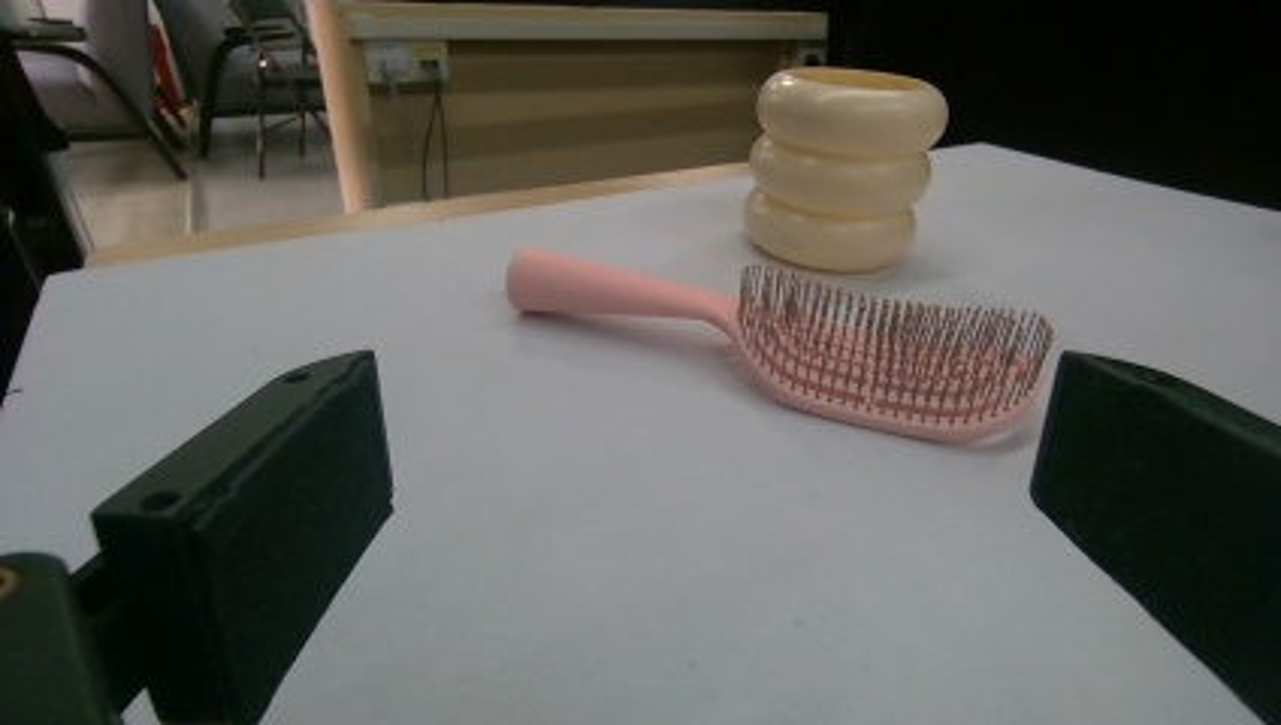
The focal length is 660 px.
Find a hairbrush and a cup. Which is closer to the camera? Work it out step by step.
Hairbrush: pixel (847, 345), depth ≈ 26.0 cm
Cup: pixel (847, 167), depth ≈ 34.6 cm
Comparison: 26.0 < 34.6
Closer: hairbrush
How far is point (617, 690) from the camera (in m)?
0.153
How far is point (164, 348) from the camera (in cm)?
27.1
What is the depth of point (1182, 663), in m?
0.167
